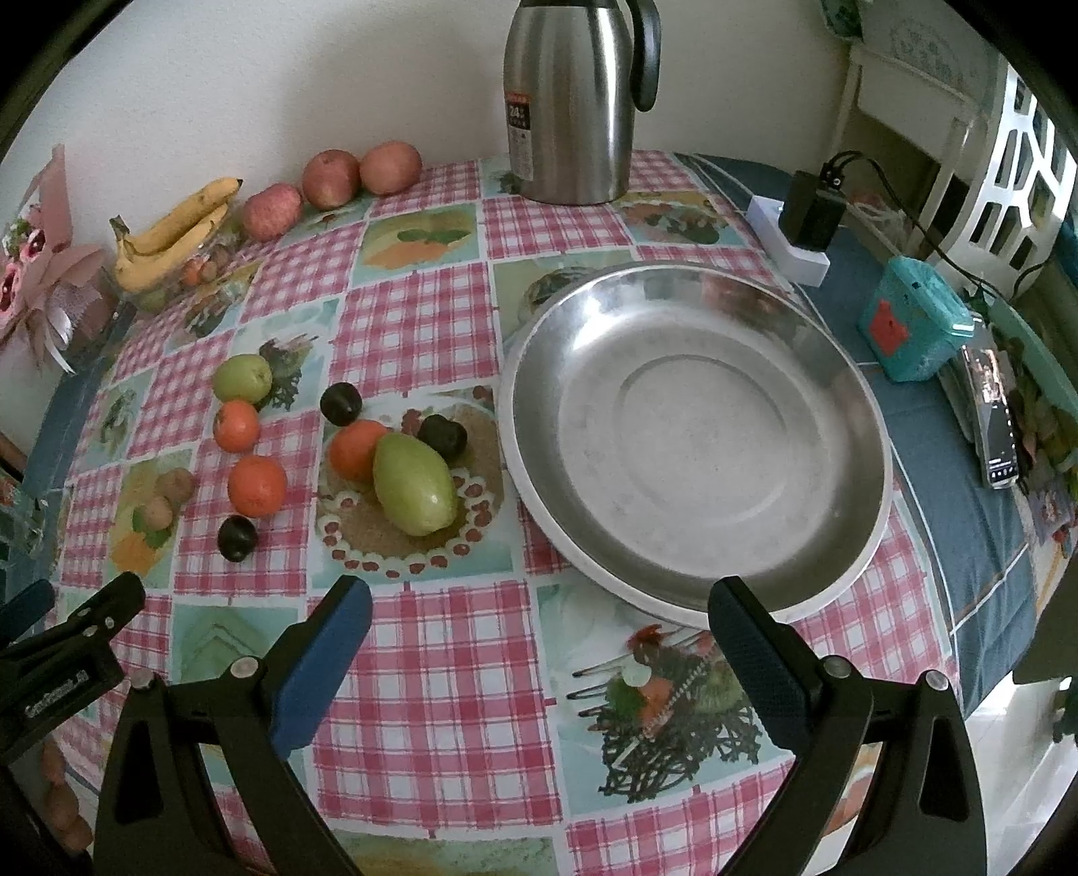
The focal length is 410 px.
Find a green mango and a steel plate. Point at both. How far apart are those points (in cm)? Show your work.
Green mango: at (413, 482), depth ≈ 18.7 cm
Steel plate: at (690, 433), depth ≈ 23.0 cm
Difference in the image plane ≈ 15.0 cm
Depth difference = 23.0 − 18.7 = 4.3 cm
Distance = √(difference in the image plane² + depth difference²) = √(15.0² + 4.3²) = 15.6 cm
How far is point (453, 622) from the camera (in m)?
0.188
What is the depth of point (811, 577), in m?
0.168
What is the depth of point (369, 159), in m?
0.349
